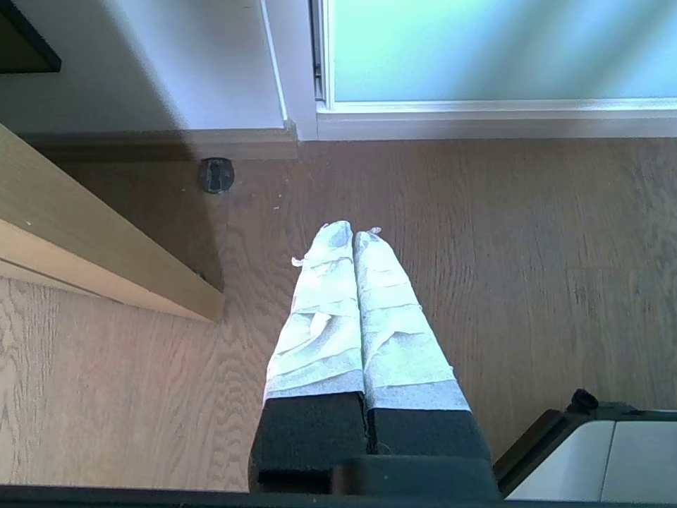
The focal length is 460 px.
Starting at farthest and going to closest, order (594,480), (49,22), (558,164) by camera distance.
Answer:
(558,164) > (49,22) > (594,480)

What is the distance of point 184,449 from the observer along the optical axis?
2.101ft

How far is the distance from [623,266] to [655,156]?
0.656 feet

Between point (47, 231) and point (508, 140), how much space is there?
2.345ft

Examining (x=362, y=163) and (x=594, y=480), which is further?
(x=362, y=163)

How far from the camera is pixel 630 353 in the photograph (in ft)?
2.286

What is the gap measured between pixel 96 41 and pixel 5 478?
2.047 ft

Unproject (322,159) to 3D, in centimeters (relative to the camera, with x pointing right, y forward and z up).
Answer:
(-2.8, 77.0, 15.7)

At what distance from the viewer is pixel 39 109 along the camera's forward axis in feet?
2.054

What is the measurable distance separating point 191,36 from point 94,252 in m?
0.309

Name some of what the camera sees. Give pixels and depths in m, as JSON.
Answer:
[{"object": "small round black fitting", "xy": [216, 173], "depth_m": 0.753}]

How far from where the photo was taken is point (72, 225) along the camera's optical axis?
28.8cm

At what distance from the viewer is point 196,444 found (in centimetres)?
64.3

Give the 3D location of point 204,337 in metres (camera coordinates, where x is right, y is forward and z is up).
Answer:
(-0.205, 0.683, -0.127)

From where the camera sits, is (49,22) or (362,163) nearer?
(49,22)

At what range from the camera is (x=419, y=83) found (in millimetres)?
661

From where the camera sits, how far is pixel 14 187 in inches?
9.14

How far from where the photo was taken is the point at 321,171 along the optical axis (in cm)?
76.4
